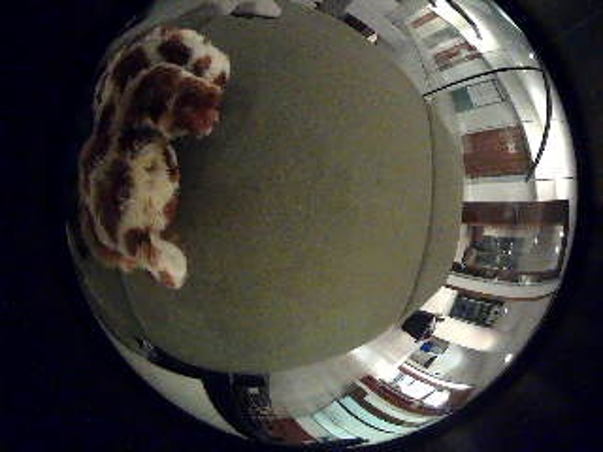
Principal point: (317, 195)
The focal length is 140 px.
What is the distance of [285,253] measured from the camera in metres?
0.130

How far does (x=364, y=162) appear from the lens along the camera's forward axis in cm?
17.9

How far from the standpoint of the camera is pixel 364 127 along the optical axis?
0.597 feet

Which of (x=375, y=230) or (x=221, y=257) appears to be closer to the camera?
(x=221, y=257)

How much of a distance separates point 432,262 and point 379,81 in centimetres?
49.6

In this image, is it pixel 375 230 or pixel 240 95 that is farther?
pixel 375 230

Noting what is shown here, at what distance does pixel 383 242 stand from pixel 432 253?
27.5 cm

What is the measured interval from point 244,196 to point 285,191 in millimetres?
38

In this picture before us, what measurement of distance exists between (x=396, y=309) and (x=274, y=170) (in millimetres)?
394

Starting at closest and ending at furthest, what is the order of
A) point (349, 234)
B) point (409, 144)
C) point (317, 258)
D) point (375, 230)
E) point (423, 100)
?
point (317, 258)
point (349, 234)
point (375, 230)
point (409, 144)
point (423, 100)

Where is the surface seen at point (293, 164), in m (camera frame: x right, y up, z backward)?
(-0.026, 0.027, -0.135)

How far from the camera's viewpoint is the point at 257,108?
117mm

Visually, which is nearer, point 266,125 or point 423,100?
point 266,125

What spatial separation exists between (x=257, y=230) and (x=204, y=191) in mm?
57

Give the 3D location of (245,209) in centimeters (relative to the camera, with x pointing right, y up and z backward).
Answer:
(-6.4, -1.5, -11.3)

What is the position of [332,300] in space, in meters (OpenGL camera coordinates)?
(0.017, -0.142, -0.156)

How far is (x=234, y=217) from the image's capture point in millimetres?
108

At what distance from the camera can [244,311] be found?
4.08 inches

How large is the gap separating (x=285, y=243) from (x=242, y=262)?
1.75 inches

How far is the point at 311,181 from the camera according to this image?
0.473 feet

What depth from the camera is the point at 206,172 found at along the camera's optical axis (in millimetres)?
97

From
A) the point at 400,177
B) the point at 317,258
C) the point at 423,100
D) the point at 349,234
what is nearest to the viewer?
the point at 317,258

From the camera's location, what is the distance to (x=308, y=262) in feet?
0.463
